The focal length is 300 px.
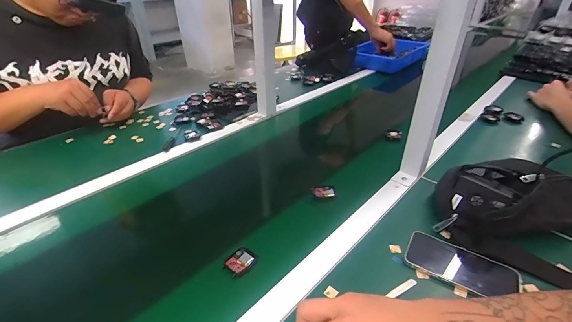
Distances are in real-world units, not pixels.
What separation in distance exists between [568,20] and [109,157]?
1982mm

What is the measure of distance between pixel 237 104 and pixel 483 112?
0.734 metres

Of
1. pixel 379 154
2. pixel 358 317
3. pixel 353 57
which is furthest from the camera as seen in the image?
pixel 353 57

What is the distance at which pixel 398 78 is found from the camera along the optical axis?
48.73 inches

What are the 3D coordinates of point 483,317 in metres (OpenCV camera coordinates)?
(0.195, 0.155, 0.301)

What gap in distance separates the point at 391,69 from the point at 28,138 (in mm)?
1343

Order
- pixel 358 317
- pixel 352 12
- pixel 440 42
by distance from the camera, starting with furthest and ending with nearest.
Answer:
pixel 352 12, pixel 440 42, pixel 358 317

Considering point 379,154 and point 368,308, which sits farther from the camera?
point 379,154

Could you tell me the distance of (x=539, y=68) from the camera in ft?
3.874

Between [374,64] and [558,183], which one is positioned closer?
[558,183]

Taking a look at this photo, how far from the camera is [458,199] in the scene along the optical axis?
49.3 cm

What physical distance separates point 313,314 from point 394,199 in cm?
35.0

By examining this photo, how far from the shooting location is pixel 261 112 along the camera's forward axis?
915 millimetres

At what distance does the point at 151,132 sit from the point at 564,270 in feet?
2.939

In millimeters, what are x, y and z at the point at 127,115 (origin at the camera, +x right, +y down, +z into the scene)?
(-454, -130, 871)

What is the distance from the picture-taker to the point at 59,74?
845 mm

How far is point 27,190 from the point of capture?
0.717 meters

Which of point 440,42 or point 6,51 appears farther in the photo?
point 440,42

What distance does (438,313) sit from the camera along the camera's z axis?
308 mm

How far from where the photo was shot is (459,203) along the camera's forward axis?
19.36 inches

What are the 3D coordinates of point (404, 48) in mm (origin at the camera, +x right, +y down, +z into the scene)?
(581, -556, 1500)

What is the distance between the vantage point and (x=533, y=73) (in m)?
1.188

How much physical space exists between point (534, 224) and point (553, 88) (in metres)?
0.657
